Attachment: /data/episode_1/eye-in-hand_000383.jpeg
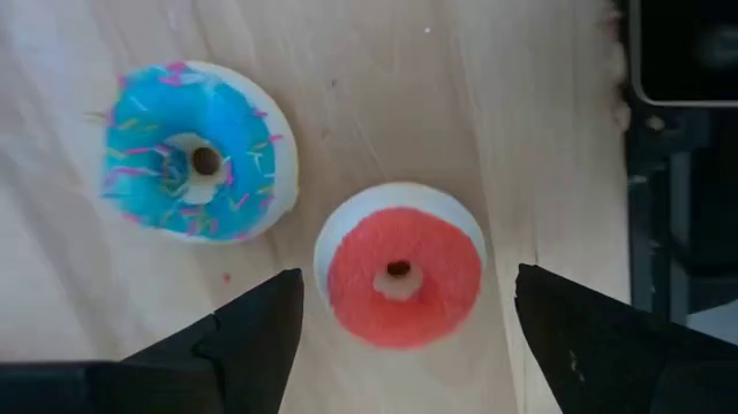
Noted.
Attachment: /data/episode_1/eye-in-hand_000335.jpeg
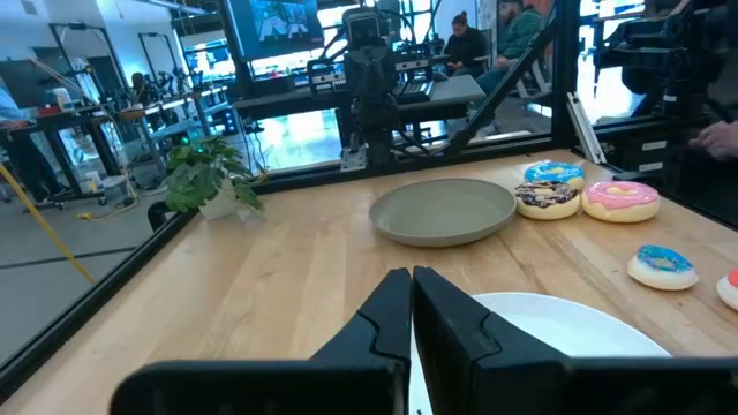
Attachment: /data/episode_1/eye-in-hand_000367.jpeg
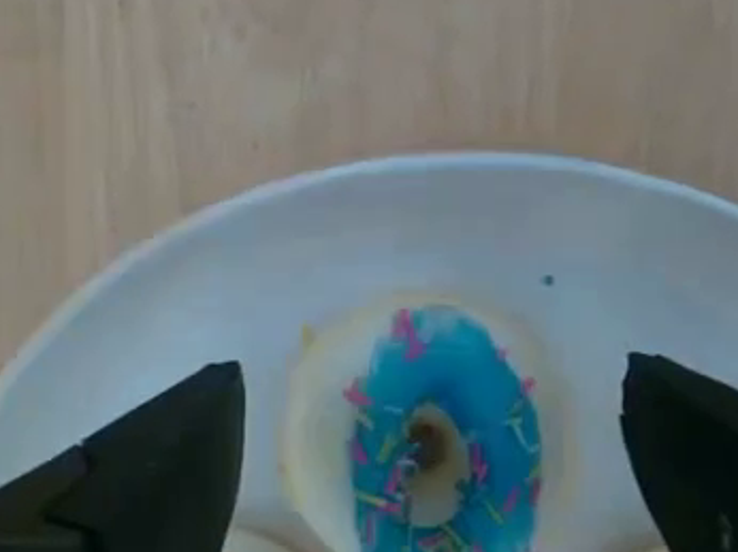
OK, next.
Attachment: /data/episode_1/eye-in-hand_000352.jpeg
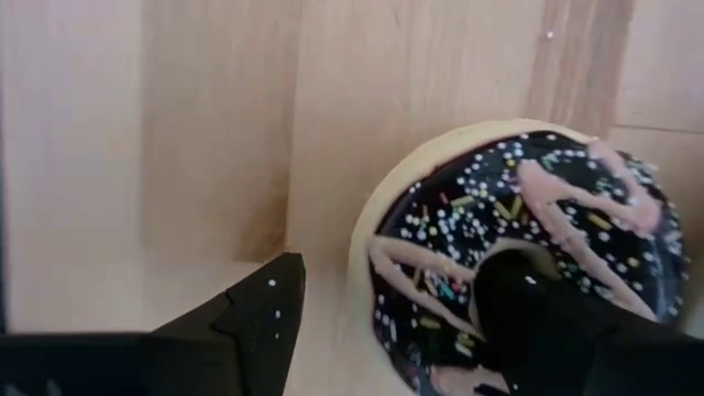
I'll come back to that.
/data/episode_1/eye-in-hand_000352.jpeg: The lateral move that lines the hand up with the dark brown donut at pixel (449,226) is 1.1 cm right.
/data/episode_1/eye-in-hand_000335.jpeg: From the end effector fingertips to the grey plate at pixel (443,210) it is 44.1 cm.
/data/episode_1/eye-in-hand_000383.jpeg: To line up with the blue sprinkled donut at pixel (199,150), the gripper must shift left.
